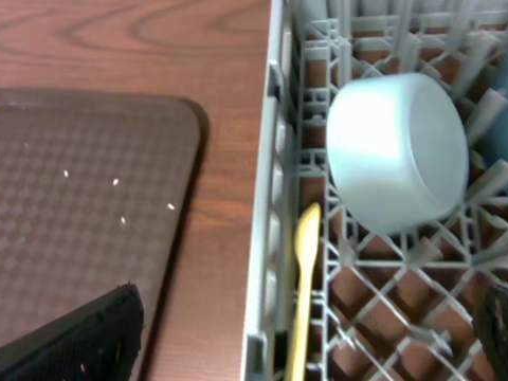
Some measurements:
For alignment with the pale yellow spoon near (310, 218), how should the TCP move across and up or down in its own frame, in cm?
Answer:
0.3 cm right, then 6.7 cm down
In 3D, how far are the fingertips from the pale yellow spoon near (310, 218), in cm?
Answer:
18.6 cm
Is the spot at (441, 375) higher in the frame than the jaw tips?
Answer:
no
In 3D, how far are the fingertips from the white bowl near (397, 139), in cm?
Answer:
13.4 cm
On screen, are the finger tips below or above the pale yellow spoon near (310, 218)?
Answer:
below
